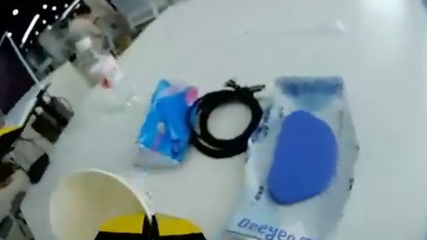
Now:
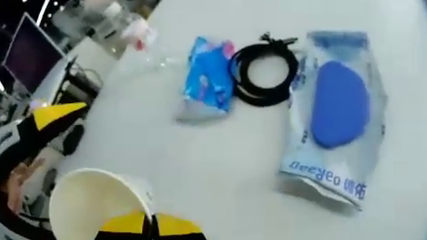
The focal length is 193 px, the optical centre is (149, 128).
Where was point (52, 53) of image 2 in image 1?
[26, 78]
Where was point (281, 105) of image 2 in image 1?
[239, 157]
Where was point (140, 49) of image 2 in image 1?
[106, 87]
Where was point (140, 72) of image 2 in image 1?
[107, 109]
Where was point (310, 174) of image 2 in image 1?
[259, 234]
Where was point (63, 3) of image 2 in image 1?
[51, 22]
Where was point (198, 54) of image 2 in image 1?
[160, 99]
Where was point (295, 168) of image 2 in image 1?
[243, 228]
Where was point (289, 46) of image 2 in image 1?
[255, 94]
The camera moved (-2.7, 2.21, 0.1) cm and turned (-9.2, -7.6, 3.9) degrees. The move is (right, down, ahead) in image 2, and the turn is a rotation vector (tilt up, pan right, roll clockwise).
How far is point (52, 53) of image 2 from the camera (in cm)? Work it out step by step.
Same point in image 1: (26, 78)
Lens distortion: too large to triangulate
Estimated depth ≈ 55.7 cm
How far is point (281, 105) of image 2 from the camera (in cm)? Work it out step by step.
Same point in image 1: (239, 157)
Lens distortion: too large to triangulate
Estimated depth ≈ 18.9 cm
